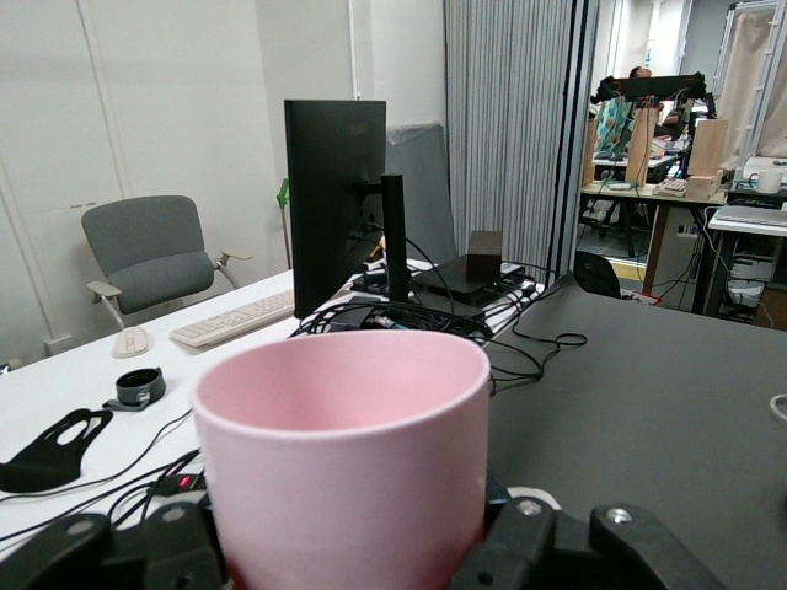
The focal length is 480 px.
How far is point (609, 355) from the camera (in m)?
0.90
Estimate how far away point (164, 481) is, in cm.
61.8
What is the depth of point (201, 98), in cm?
219.7
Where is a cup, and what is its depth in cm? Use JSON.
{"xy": [342, 439], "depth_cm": 8.1}
